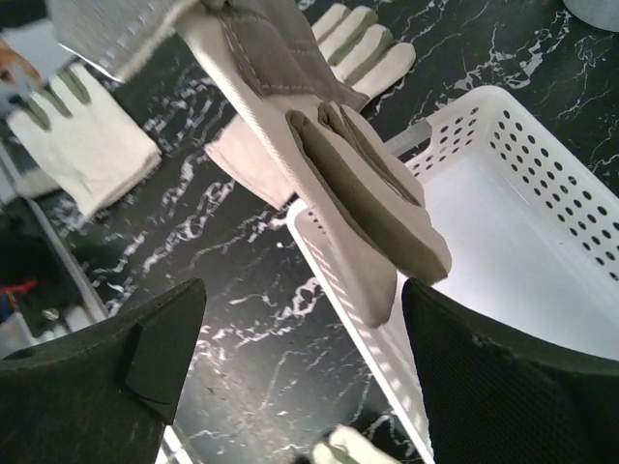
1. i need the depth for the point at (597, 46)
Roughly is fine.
39 cm
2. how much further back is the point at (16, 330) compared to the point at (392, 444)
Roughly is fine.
13 cm
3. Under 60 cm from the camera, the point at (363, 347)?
Yes
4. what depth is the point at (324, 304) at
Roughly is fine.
37 cm
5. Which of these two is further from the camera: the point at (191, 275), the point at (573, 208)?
The point at (191, 275)
